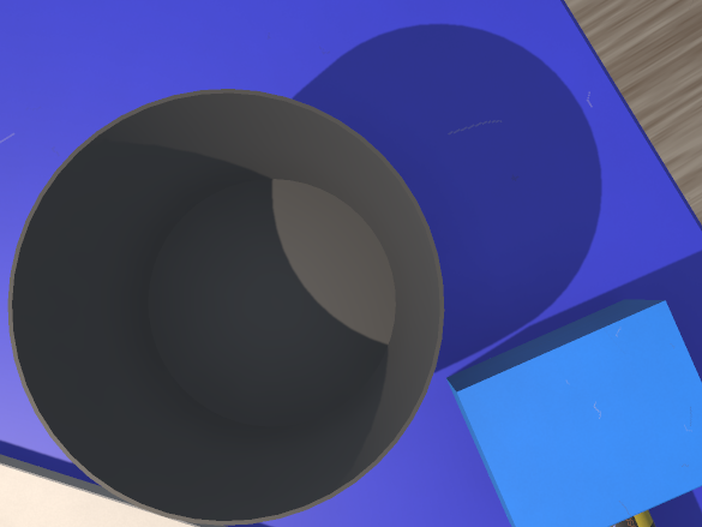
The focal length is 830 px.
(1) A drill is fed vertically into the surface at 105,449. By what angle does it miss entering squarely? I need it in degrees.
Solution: 86
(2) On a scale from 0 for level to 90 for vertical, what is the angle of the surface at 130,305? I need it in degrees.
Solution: 80
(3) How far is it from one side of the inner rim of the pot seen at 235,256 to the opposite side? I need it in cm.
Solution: 11.1
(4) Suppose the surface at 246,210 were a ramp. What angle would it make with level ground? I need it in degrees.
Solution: 0
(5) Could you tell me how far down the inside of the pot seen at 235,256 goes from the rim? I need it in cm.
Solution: 8.9
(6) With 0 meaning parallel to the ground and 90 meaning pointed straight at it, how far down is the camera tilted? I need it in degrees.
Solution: 87
